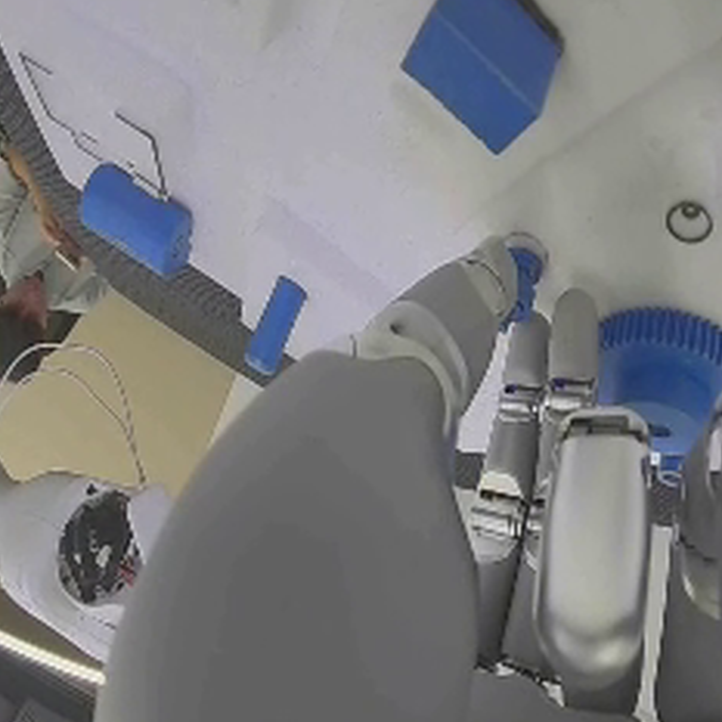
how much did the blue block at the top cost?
can't tell from the photo

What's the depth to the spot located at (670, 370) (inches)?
3.9 inches.

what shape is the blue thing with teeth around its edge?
round, like a toothed ring

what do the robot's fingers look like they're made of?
they seem to be made of grey metal or hard plastic.

